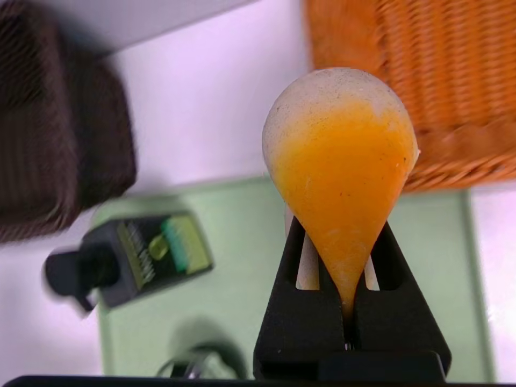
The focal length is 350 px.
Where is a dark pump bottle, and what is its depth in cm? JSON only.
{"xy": [140, 254], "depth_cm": 26.0}
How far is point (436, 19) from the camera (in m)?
0.273
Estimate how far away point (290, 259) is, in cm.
8.5
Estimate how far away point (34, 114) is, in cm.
42.2
